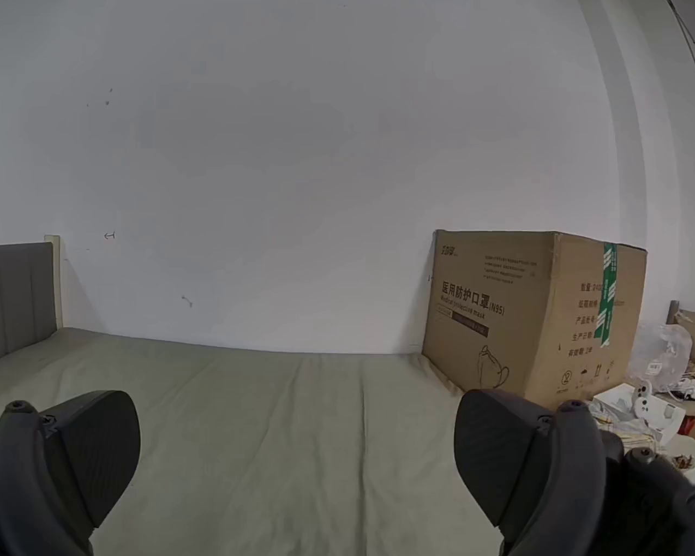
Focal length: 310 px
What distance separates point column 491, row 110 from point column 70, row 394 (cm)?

178.9 cm

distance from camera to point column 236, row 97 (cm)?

94.4 cm

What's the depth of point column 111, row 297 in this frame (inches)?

37.1 in

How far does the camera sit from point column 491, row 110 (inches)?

45.7 in

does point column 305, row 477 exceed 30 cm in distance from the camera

yes

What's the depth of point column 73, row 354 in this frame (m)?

0.706 m

